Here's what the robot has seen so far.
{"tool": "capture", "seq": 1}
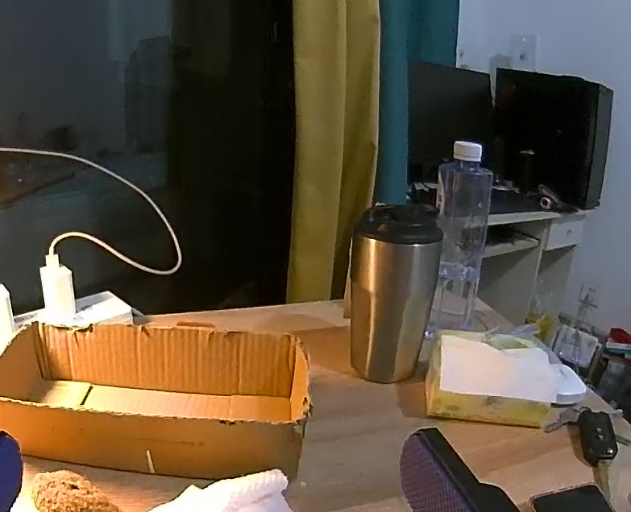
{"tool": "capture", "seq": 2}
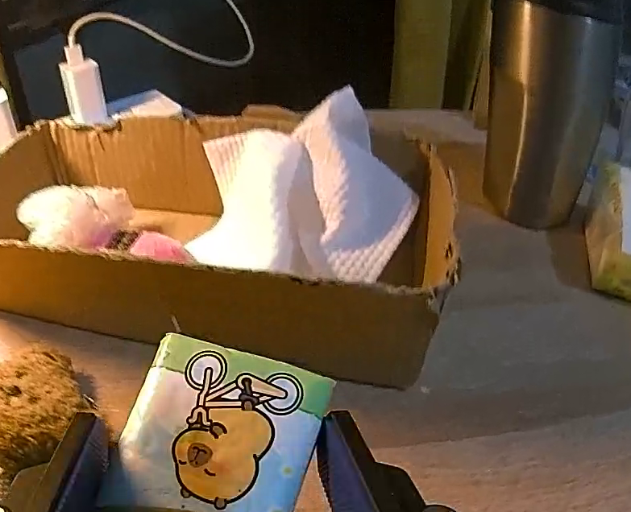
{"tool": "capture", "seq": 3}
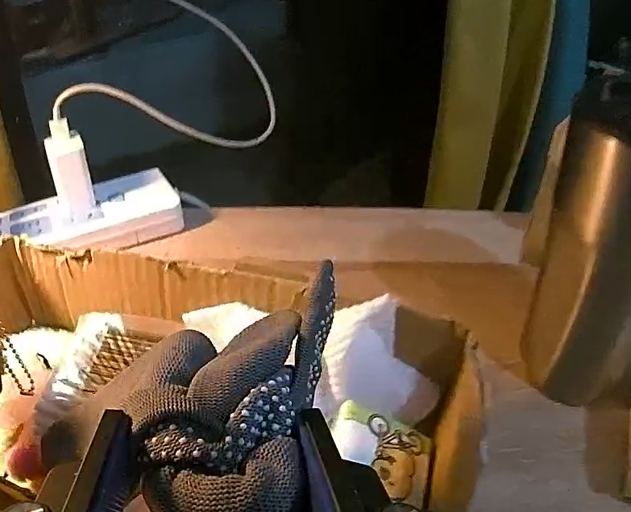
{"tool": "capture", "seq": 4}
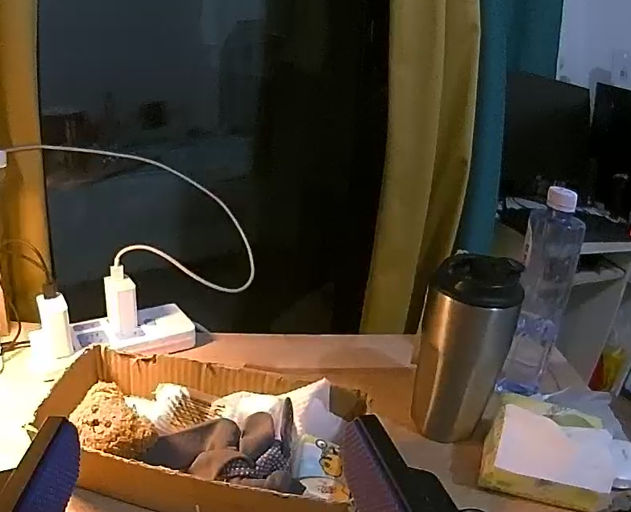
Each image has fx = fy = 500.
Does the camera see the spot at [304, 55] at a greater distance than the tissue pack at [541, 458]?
yes
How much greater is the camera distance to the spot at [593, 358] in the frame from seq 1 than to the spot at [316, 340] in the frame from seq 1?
123.7 cm
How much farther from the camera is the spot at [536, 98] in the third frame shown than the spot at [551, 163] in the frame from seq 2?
47.0 cm
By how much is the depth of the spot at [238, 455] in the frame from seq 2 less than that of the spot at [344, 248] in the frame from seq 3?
26.5 cm
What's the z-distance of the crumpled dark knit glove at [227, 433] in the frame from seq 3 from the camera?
10.5 cm
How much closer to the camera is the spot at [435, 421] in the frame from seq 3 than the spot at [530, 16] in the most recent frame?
108.5 cm
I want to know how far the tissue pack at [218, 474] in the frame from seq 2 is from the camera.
10.1 cm
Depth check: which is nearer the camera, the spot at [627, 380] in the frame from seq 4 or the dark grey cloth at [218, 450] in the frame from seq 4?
the dark grey cloth at [218, 450] in the frame from seq 4
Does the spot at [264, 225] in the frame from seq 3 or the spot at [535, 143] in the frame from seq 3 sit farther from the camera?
the spot at [535, 143] in the frame from seq 3
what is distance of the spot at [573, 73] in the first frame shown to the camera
171.0 cm
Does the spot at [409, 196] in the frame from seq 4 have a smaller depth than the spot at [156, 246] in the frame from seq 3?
no
